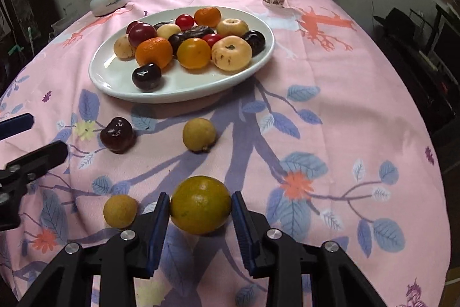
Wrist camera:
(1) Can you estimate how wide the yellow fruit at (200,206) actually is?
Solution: 3.6cm
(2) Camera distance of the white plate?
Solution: 23.8cm
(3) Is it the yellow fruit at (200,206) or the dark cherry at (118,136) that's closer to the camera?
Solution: The yellow fruit
